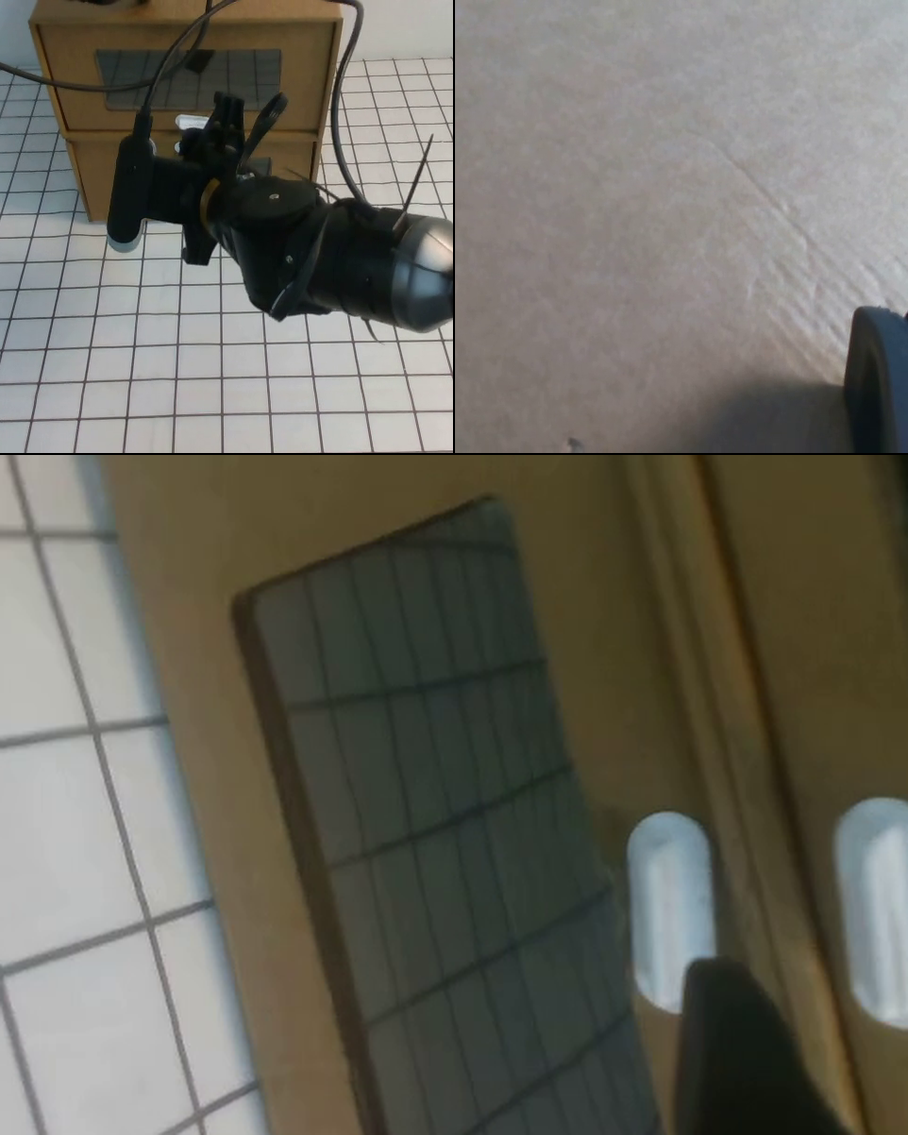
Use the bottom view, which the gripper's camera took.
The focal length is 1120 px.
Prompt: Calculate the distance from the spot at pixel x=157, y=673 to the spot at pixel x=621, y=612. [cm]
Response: 13.1

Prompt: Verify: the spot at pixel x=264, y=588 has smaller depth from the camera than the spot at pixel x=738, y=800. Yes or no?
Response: No.

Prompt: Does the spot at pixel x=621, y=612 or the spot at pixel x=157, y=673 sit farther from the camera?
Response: spot at pixel x=157, y=673

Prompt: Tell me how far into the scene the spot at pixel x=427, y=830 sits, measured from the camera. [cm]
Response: 26.0

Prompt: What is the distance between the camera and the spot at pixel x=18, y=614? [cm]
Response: 27.2

